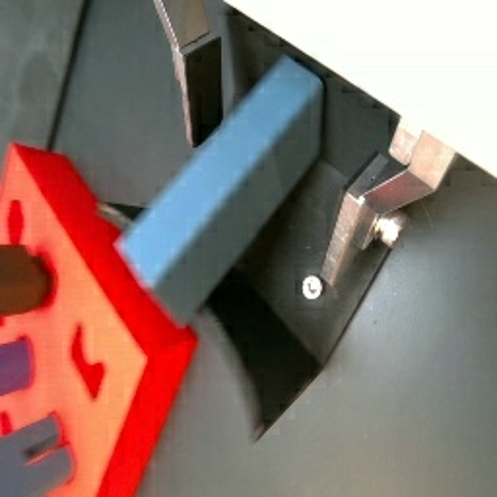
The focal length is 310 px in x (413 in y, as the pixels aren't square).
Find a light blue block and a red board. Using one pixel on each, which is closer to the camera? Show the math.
Light blue block: pixel (198, 226), depth ~ 11.9 cm
Red board: pixel (111, 365), depth ~ 20.0 cm
Depths: 11.9 < 20.0
Closer: light blue block
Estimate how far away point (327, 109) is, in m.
0.146
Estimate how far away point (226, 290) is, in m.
0.169
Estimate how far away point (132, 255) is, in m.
0.118
